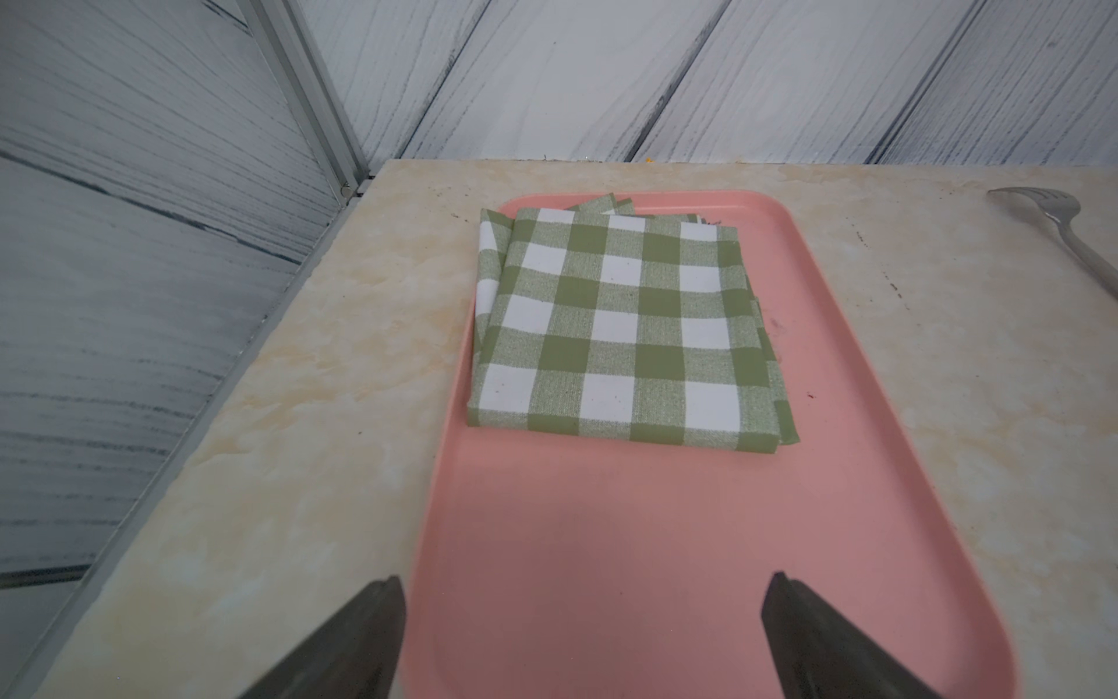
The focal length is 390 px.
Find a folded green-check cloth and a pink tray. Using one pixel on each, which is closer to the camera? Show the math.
Folded green-check cloth: pixel (622, 327), depth ≈ 21.1 cm
Pink tray: pixel (604, 543), depth ≈ 16.7 cm
Comparison: 16.7 < 21.1
Closer: pink tray
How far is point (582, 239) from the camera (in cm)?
25.0
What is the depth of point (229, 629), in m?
0.15
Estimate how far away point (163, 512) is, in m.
0.18
